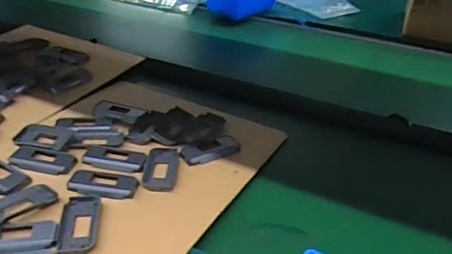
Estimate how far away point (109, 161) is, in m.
0.525
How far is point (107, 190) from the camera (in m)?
0.488
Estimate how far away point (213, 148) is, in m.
0.554
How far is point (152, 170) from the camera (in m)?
0.517
